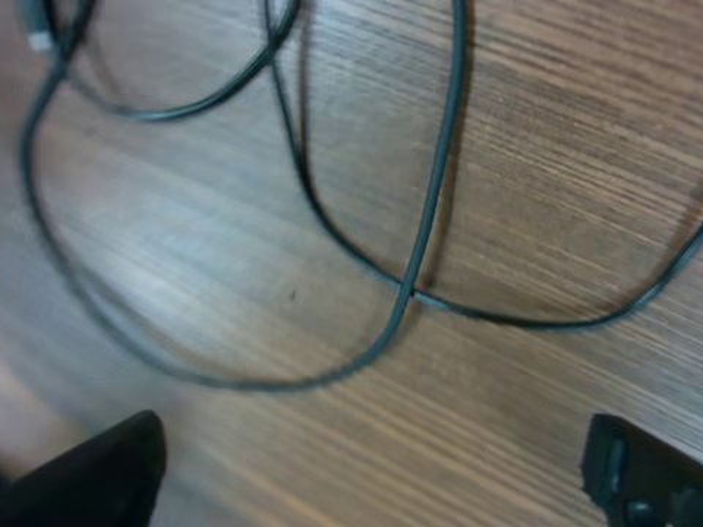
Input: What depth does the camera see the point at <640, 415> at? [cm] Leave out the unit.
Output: 16.4
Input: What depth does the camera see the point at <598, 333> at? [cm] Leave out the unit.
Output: 16.0
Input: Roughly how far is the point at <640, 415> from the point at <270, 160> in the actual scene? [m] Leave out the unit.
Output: 0.166
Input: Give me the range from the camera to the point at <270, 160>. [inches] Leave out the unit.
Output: 7.3
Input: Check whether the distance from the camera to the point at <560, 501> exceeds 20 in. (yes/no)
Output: no
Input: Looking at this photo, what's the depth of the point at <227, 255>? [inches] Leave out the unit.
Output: 8.2
